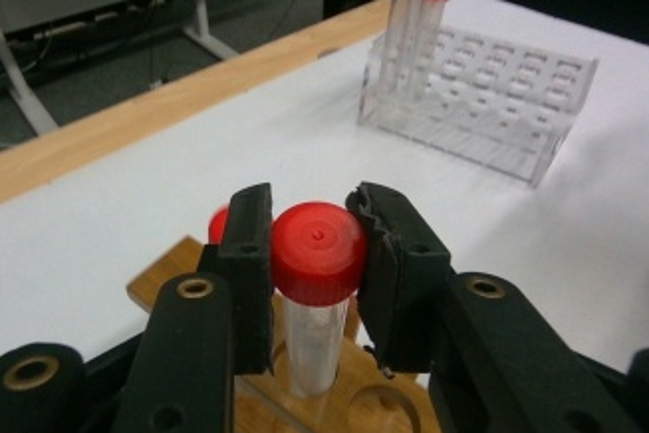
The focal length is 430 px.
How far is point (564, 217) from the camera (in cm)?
30.8
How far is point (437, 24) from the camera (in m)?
0.310
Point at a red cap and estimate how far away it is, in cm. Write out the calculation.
Position in the image: (318, 241)
Endpoints: (319, 203), (319, 304)
Apparent span = 304 − 203 = 101 px
Real span ≈ 2.2 cm
Depth = focal length × real span ÷ apparent span = 430 × 2.2 ÷ 101 = 9.4 cm
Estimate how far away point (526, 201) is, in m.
0.319
